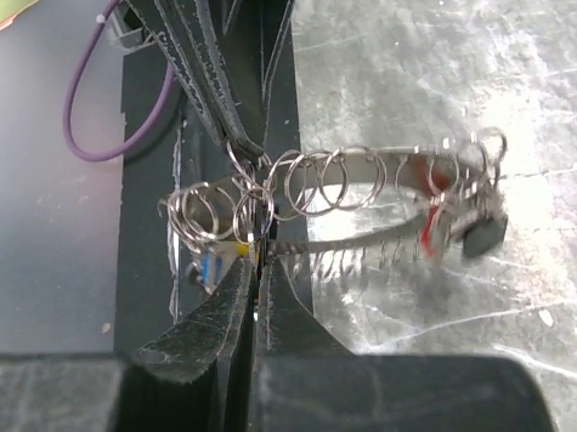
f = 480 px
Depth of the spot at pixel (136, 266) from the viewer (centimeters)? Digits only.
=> 36.5
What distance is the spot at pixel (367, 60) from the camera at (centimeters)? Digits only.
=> 36.0
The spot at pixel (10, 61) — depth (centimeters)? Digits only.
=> 51.2
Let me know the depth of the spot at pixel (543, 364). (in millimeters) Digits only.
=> 261
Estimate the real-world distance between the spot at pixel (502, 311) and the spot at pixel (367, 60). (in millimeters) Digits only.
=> 202
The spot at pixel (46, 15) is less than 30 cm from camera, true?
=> no
